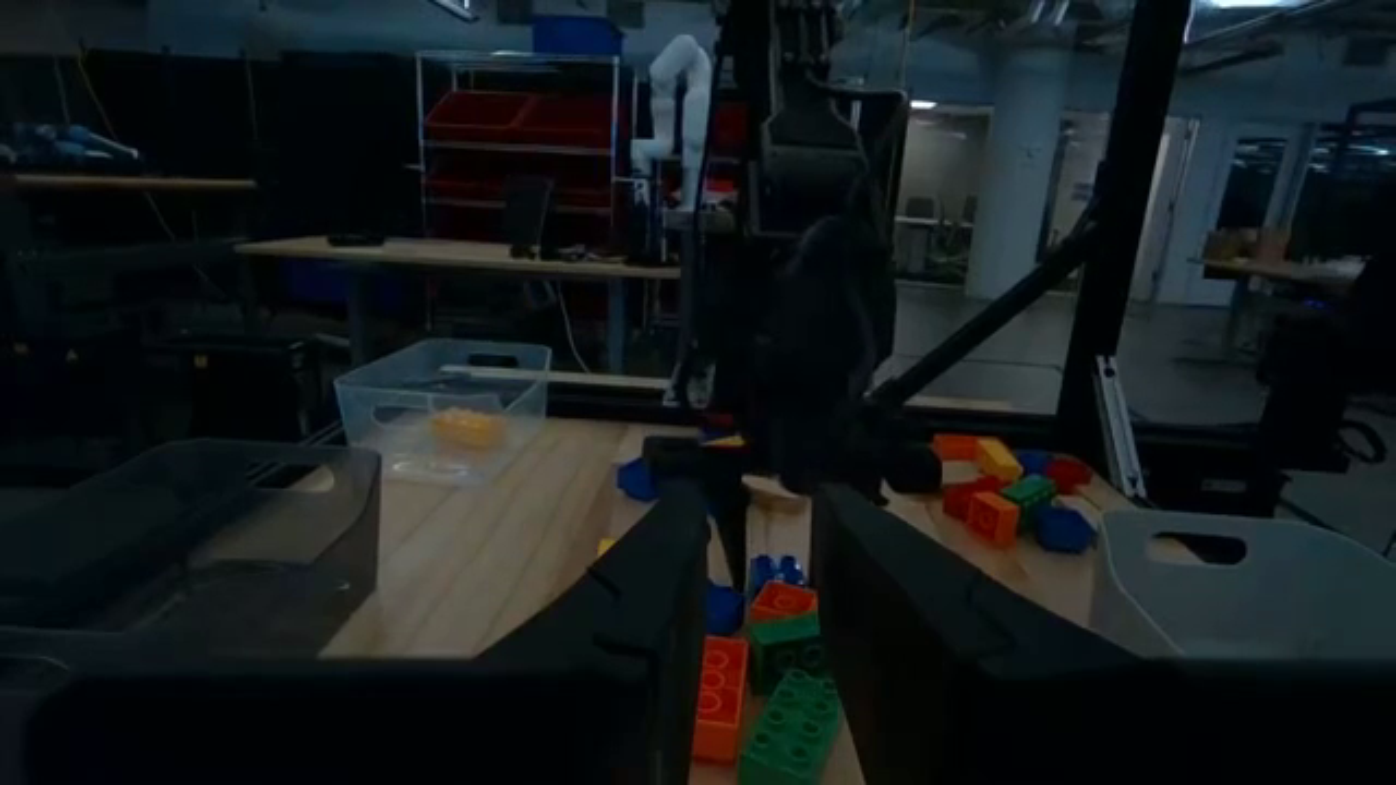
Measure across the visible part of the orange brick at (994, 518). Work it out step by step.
Real size ~ 4.0 cm
Edge pixels: (970, 505), (1015, 531)
Apparent size = sqrt((1015 - 970)**2 + (531 - 505)**2) = 52 px
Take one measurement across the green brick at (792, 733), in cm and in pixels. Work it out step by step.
Real size ~ 3.3 cm
Edge pixels: (757, 721), (829, 747)
Apparent size = sqrt((829 - 757)**2 + (747 - 721)**2) = 77 px
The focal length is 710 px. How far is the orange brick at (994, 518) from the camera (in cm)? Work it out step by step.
Depth = focal length * real size / apparent size = 710 * 4.0 / 52 = 54.6 cm
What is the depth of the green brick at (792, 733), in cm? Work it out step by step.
Depth = focal length * real size / apparent size = 710 * 3.3 / 77 = 30.4 cm
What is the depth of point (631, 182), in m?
2.941
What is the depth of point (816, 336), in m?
0.352
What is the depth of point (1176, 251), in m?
4.188
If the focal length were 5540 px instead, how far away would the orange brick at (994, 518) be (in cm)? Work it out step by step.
Depth = focal length * real size / apparent size = 5540 * 4.0 / 52 = 426.2 cm
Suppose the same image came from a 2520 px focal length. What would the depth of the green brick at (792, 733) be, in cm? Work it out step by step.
Depth = focal length * real size / apparent size = 2520 * 3.3 / 77 = 108.0 cm
